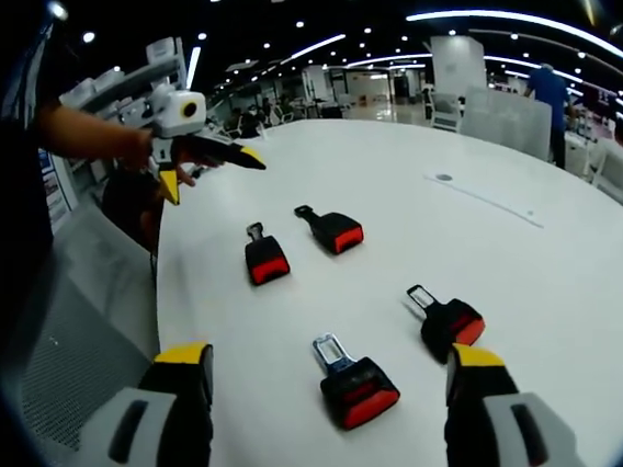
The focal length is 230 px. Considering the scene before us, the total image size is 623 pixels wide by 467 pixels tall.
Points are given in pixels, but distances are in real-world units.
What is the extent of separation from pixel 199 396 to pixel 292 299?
0.629ft

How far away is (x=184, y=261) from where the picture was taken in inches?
14.25

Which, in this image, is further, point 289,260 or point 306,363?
point 289,260

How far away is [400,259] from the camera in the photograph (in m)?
0.28

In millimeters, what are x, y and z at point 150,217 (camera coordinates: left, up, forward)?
(1118, 126, 1325)

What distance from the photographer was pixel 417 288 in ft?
0.72

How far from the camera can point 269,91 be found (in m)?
5.76

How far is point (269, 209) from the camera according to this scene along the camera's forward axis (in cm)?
45.3

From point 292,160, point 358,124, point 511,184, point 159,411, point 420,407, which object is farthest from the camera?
point 358,124

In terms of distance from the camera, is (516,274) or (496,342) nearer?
(496,342)

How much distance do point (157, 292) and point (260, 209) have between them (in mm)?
255

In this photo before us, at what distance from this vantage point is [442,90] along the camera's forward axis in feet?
13.03

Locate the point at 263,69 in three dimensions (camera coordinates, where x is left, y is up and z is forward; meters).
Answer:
(1.418, 4.782, 5.384)

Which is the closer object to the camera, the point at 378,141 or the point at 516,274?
the point at 516,274

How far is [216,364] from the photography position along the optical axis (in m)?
0.20

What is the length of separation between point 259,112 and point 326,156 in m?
5.95

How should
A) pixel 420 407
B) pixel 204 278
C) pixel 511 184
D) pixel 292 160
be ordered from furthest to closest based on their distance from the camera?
pixel 292 160 > pixel 511 184 > pixel 204 278 > pixel 420 407

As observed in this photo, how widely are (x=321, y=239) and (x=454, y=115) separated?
9.538 ft

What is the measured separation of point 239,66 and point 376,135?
6579mm

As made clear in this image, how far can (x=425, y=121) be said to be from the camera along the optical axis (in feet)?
14.03

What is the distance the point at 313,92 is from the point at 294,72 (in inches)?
37.34

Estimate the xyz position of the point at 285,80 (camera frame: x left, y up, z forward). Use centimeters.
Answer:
(78.2, 446.2, 563.6)

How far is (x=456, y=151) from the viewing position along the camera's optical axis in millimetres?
610
